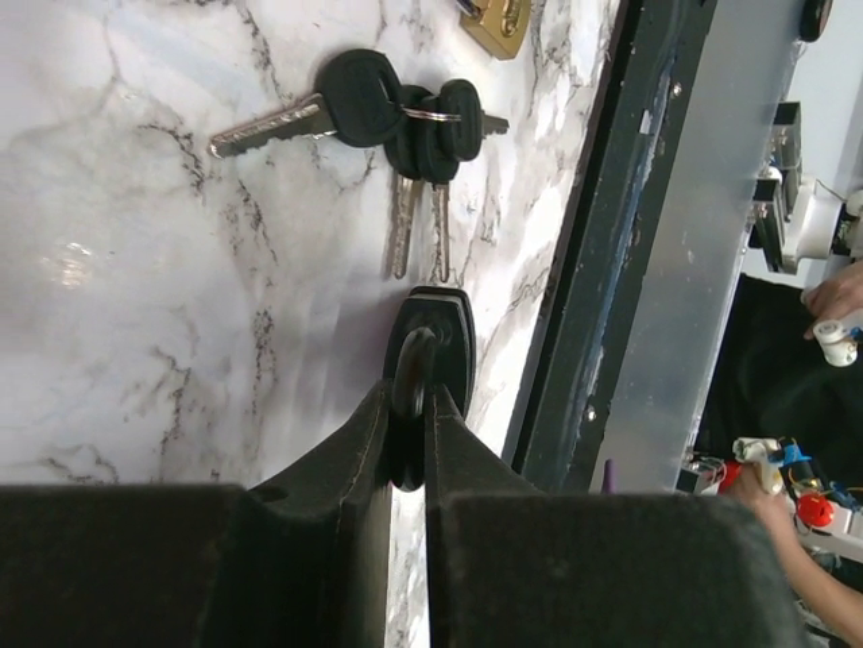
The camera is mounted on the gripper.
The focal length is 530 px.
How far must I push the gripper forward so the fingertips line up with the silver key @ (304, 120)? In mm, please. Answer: ~56 mm
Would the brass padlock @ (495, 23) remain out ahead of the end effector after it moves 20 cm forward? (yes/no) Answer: No
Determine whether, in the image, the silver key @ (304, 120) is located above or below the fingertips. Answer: Above
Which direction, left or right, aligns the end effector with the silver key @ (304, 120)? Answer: Left
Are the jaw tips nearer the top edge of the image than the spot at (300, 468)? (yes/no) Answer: Yes
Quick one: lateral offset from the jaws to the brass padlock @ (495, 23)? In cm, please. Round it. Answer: Right: 3 cm
